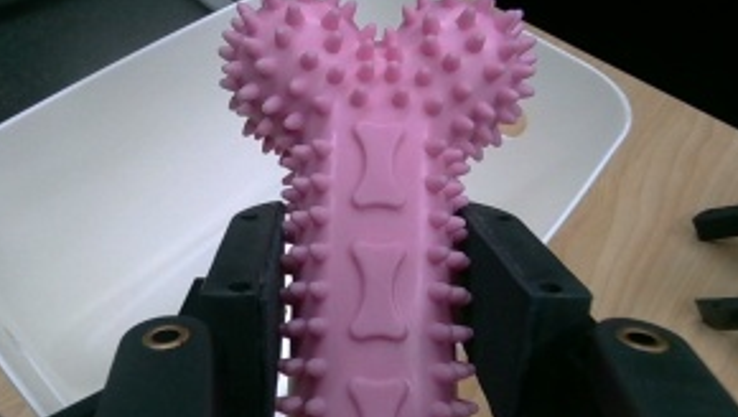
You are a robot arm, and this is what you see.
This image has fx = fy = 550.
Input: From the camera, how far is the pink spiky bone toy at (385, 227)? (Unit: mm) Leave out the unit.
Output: 78
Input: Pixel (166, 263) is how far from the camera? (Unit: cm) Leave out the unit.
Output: 32.3
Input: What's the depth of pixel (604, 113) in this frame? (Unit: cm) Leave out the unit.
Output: 26.3
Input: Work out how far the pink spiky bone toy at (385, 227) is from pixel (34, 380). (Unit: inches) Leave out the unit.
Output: 5.9
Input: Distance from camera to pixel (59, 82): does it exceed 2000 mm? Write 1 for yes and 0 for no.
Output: 0
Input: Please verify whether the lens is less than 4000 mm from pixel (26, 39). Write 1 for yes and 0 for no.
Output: 1
